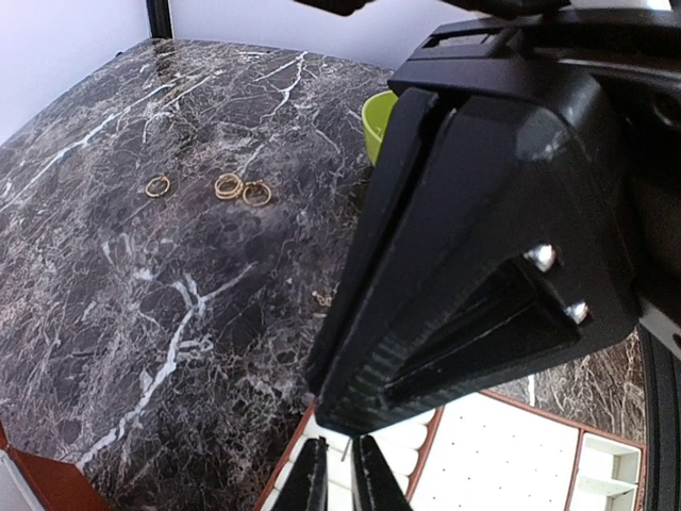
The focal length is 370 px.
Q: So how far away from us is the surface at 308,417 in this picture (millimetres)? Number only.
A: 160
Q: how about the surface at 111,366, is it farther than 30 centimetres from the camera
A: no
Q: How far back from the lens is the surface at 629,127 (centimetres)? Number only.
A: 3.9
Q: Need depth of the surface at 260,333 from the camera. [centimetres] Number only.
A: 20.9
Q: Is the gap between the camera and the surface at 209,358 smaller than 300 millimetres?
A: yes
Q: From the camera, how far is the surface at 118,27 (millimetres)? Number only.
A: 455
